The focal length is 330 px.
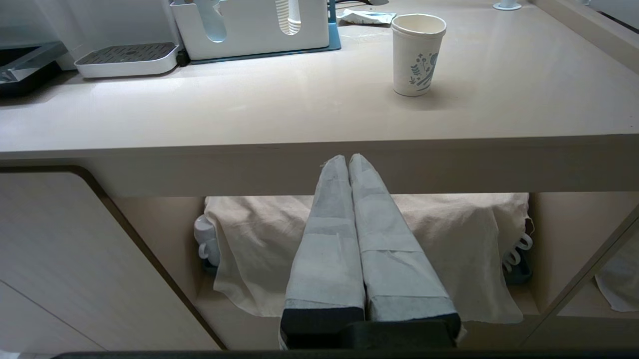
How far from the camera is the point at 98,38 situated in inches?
25.08

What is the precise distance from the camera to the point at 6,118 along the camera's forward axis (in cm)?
52.3

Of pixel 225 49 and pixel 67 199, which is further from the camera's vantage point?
pixel 225 49

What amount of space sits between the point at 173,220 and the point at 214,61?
339mm

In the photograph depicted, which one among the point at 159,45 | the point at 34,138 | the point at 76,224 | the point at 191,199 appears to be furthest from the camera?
the point at 191,199

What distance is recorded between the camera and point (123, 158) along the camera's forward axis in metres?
0.447

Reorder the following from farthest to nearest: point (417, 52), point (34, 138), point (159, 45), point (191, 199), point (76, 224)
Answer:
point (191, 199), point (159, 45), point (76, 224), point (34, 138), point (417, 52)

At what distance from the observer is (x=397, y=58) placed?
1.439 feet

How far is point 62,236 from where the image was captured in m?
0.576

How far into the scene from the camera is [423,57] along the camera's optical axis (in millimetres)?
417

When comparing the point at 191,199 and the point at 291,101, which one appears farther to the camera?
the point at 191,199

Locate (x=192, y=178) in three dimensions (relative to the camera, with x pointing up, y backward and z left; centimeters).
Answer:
(0.6, -46.4, 18.4)

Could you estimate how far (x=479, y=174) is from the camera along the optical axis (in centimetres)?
42.1

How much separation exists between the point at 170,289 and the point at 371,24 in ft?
2.361

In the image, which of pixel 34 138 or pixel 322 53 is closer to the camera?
pixel 34 138

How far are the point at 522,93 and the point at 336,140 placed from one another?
27.3cm

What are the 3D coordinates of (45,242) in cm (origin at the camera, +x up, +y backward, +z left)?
(-11.1, -59.7, 51.4)

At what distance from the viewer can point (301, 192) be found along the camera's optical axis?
47.0cm

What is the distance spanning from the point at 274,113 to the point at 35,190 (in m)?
0.390

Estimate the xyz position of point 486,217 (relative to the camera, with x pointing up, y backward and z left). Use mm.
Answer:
(-70, -652, -336)

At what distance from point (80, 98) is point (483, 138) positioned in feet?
2.104

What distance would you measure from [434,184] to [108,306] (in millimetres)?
820

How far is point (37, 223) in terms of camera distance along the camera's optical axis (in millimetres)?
554
